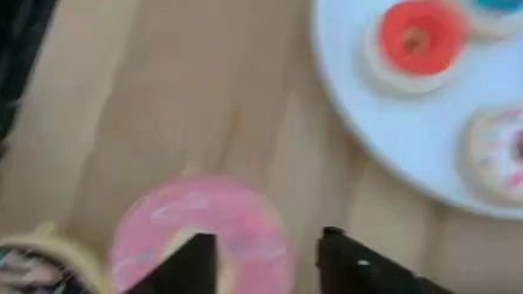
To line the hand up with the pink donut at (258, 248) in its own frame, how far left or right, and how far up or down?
0.2 cm to the right, 3.3 cm down
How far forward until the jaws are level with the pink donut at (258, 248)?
5.1 cm
